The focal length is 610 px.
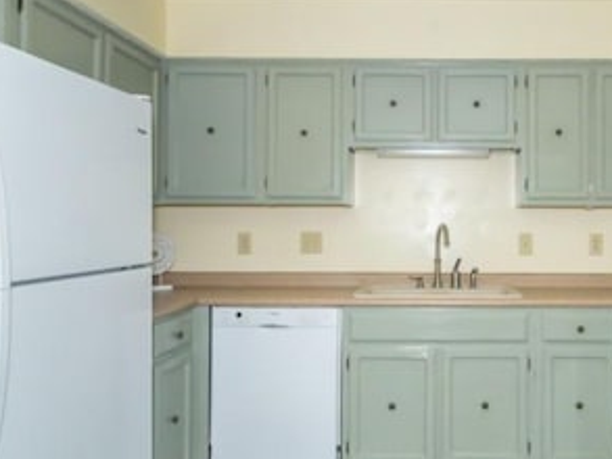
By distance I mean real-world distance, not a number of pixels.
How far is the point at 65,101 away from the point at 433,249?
7.02ft

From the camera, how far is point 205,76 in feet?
11.1

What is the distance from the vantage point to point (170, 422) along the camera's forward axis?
280 cm

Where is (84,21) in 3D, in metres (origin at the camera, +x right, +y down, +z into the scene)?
(-0.86, -0.83, 2.68)

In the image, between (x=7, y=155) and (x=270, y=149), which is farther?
(x=270, y=149)

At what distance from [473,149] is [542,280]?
0.83 meters

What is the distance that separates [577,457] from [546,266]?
1.03 meters

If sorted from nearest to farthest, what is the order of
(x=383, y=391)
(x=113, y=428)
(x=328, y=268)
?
(x=113, y=428)
(x=383, y=391)
(x=328, y=268)

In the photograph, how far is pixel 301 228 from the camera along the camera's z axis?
3488mm

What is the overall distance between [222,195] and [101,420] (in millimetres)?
1638

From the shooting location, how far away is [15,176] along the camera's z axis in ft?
4.97

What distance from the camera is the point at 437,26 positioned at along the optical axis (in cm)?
330

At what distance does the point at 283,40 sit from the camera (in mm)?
3472

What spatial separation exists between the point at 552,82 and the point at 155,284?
2349 millimetres

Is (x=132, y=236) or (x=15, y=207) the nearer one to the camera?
(x=15, y=207)

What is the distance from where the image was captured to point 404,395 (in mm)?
2843

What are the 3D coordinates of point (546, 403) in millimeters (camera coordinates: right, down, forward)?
(1133, 824, 2713)

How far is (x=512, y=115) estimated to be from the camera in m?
3.04

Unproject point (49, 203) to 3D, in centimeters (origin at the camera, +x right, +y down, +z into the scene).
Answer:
(-60, -6, 163)

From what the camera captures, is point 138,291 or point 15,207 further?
point 138,291

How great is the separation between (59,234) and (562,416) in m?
2.25

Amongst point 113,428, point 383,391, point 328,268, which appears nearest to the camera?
point 113,428

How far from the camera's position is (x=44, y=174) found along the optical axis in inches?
63.6
